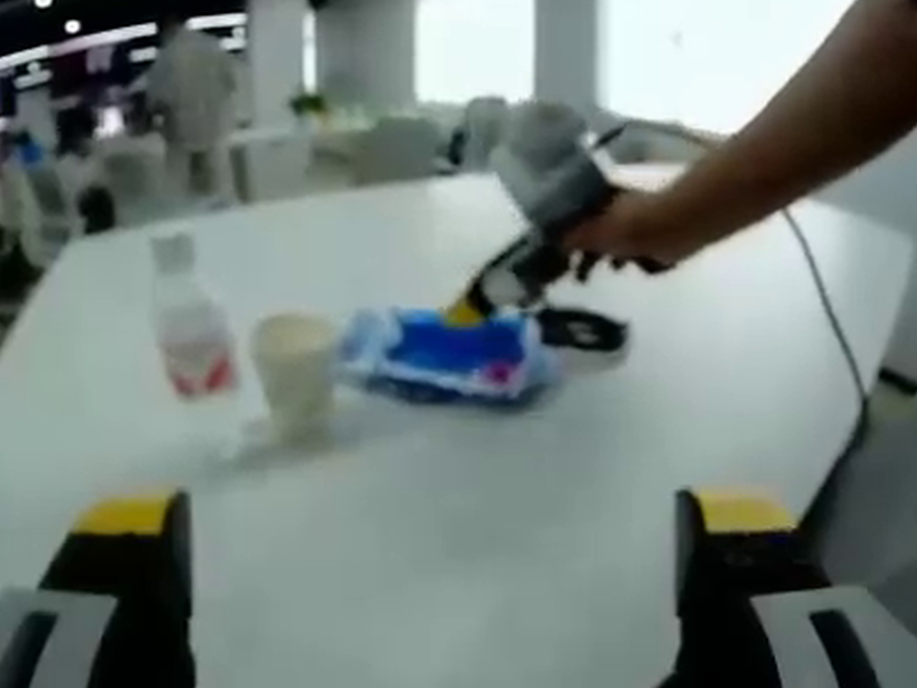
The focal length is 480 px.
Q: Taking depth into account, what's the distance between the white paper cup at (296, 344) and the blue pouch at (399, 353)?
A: Around 0.133 m.
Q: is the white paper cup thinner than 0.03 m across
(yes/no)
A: No.
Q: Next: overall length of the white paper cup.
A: Around 0.098 m.
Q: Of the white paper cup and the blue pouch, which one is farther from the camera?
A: The blue pouch.
